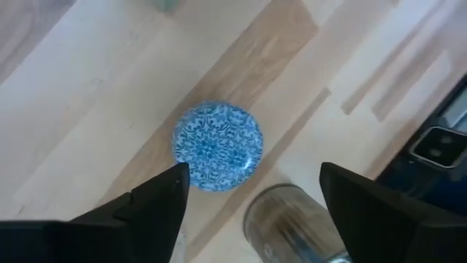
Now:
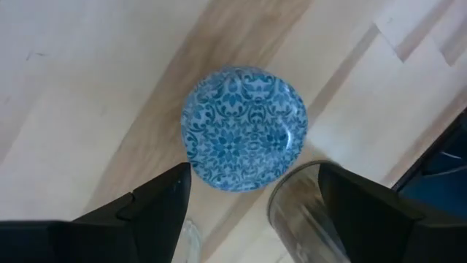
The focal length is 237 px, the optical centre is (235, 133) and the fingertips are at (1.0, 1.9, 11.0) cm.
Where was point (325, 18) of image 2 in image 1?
[291, 80]
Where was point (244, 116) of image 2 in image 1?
[223, 131]
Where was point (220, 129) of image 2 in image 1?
[205, 135]
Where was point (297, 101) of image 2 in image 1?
[258, 134]
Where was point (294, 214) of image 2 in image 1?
[265, 223]
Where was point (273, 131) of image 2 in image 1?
[238, 149]
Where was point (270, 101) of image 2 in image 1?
[242, 127]
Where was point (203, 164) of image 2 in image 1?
[185, 156]
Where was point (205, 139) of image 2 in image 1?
[192, 138]
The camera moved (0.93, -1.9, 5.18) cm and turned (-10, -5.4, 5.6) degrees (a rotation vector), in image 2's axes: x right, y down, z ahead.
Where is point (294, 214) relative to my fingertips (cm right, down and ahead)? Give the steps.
In image 1: (265, 223)
Lens distortion: small
Corrected for the turn = (265, 223) rotated by (10, 5.4, -5.6) degrees = (293, 175)
Parallax in y = 175 − 214 = -39 px
Pixels from centre = 175 − 133 = 42 px
Depth = (focal length × move down − pixels from centre × move ahead) / parallax = (237 × (-1.9) − 42 × 5.18) / (-39) = (-450.3 − 217.56) / (-39) = -667.86 / (-39) = 17.1 cm
Right of the camera = (x − centre x) × depth / focal length = (294 − 235) × 17.1 / 237 = 4.3 cm
Down from the camera = (y − centre y) × depth / focal length = (214 − 133) × 17.1 / 237 = 5.8 cm
From the fingertips = (right, down, depth) − fingertips = (4.3, 5.8, 17.1) − (1.0, 1.9, 11.0) = (3.3, 3.9, 6.1) cm
Between the fingers? no
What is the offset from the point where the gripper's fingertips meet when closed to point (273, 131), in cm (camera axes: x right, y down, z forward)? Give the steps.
In image 1: (238, 149)
Lens distortion: small
Corrected for the turn = (238, 149) rotated by (10, 5.4, -5.6) degrees = (260, 106)
Parallax in y = 106 − 131 = -25 px
Pixels from centre = 106 − 133 = -27 px
Depth = (focal length × move down − pixels from centre × move ahead) / parallax = (237 × (-1.9) − (-27) × 5.18) / (-25) = (-450.3 − (-139.86)) / (-25) = -310.44 / (-25) = 12.4 cm
Right of the camera = (x − centre x) × depth / focal length = (273 − 235) × 12.4 / 237 = 2.0 cm
Down from the camera = (y − centre y) × depth / focal length = (131 − 133) × 12.4 / 237 = -0.1 cm
From the fingertips = (right, down, depth) − fingertips = (2.0, -0.1, 12.4) − (1.0, 1.9, 11.0) = (1.0, -2.0, 1.4) cm
Between the fingers? no
